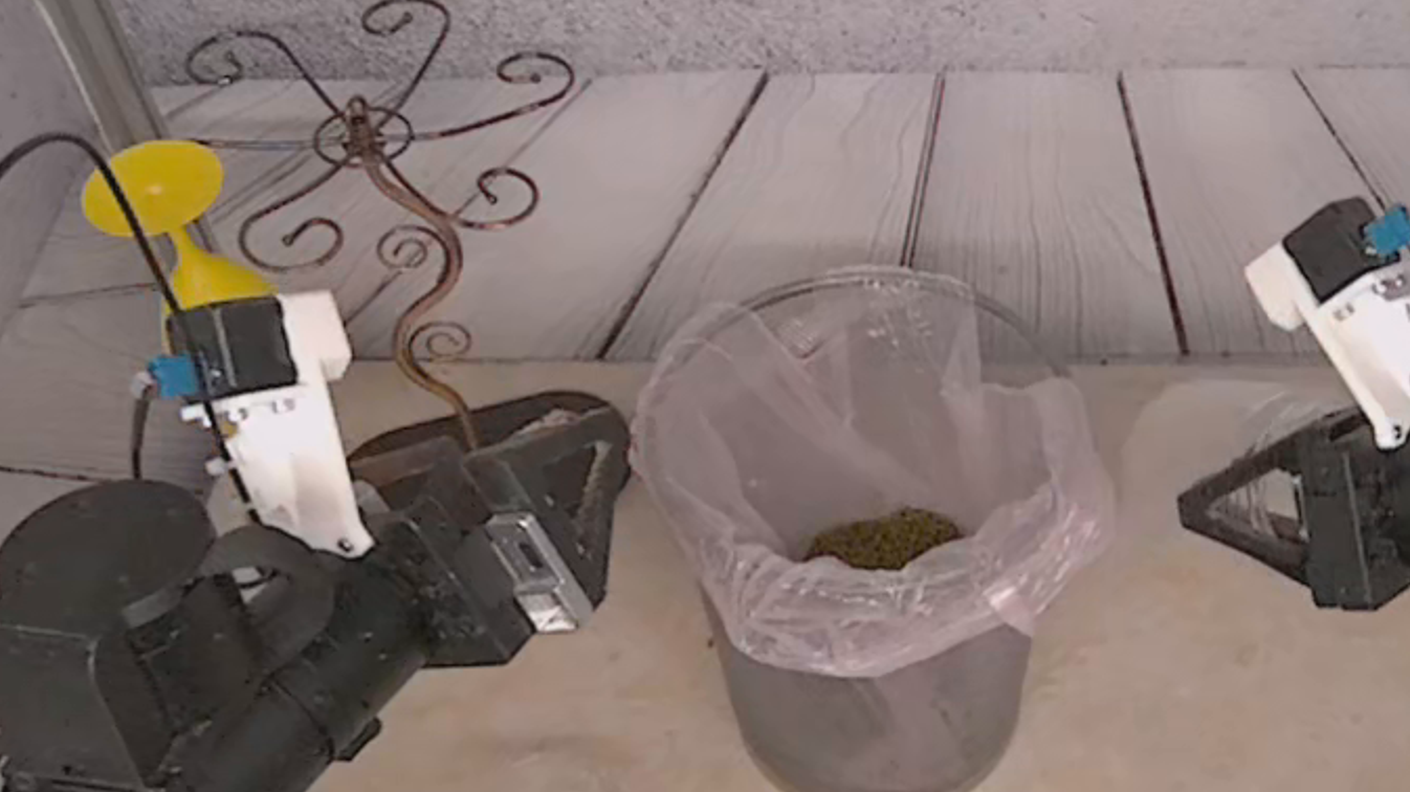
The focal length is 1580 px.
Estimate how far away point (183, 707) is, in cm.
44.6
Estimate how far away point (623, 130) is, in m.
1.120
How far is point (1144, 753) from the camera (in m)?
1.016
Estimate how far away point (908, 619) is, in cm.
76.2
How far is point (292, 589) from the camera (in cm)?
53.2
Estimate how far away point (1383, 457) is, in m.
0.588
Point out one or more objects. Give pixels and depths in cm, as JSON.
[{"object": "grey bin with plastic liner", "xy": [782, 409], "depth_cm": 93.2}, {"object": "pile of green mung beans", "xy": [906, 533], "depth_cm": 102.8}]
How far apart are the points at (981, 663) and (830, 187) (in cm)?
41.4
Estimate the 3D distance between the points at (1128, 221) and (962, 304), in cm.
31.7
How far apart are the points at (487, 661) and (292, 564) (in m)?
0.084
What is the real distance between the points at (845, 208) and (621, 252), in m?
0.172
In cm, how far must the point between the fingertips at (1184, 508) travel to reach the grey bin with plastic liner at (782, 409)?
33.0
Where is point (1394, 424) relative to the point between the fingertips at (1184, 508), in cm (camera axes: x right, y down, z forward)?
6.3, -3.2, -8.5
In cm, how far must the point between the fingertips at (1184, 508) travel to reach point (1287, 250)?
12.2
